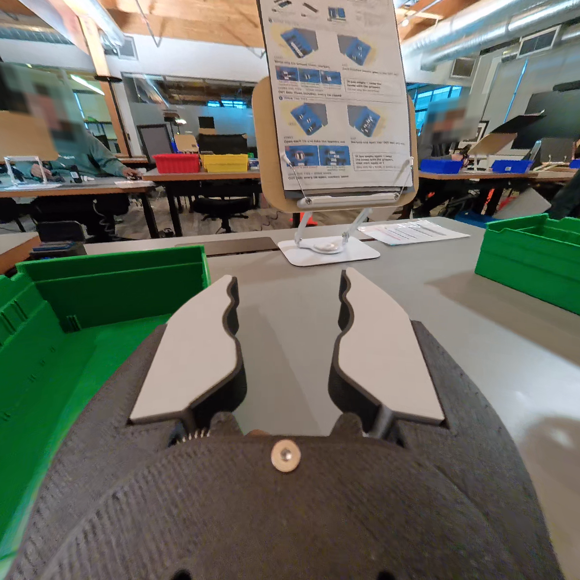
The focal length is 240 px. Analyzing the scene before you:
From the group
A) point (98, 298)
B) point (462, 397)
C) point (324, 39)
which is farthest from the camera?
point (324, 39)

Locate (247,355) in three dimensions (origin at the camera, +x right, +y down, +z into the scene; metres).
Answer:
(-0.053, 0.081, 0.304)

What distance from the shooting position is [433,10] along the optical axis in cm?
467.5

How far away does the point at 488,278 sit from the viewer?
0.487m

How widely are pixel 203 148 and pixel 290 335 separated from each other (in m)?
2.572

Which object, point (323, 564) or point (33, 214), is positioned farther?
point (33, 214)

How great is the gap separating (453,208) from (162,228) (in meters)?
3.623

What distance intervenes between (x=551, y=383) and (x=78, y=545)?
403mm

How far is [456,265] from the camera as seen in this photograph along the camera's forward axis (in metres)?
0.543

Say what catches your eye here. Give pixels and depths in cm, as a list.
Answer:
- grey table [314,298]: 41.9 cm
- instruction sheet [339,110]: 45.9 cm
- green bin [94,298]: 32.9 cm

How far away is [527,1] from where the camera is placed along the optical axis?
3.669 metres

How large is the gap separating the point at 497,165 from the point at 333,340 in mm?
3240

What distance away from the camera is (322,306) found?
1.313 feet

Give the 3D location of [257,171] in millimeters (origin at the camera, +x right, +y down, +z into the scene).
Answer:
(-241, -872, 1786)

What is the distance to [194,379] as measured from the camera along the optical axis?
70mm

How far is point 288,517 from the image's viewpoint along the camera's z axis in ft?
0.138

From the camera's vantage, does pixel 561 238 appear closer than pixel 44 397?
No

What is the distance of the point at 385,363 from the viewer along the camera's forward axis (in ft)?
0.246
